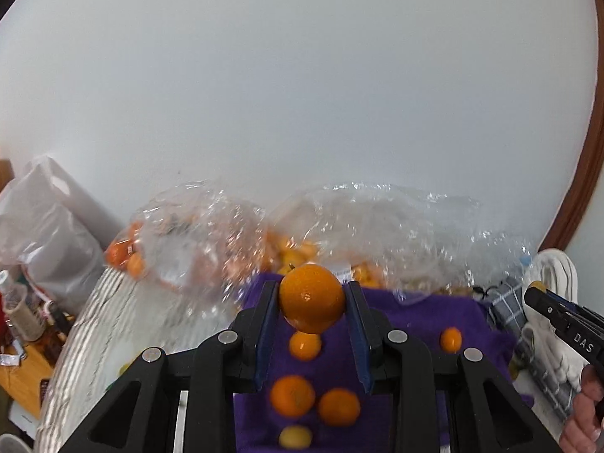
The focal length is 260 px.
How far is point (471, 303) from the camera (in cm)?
33.1
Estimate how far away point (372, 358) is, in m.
0.07
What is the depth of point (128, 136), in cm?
30.6
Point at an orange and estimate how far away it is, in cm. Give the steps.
Position in the image: (312, 299)
Endpoints: (290, 271), (332, 324)
Size in the image = sqrt((332 - 290)**2 + (324 - 271)**2) = 68 px
Physical size ~ 3.0 cm
Distance from the camera = focal length * physical size / size in the image = 260 * 3.0 / 68 = 11.5 cm
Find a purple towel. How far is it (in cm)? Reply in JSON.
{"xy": [326, 376], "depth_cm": 23.6}
